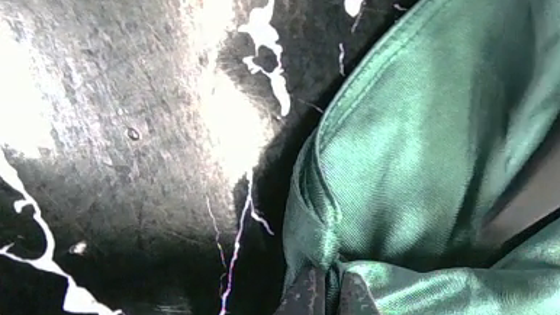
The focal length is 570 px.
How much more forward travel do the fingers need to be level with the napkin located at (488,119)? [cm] Approx. 7.8 cm
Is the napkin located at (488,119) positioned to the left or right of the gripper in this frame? Right
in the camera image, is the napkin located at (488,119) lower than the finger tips No
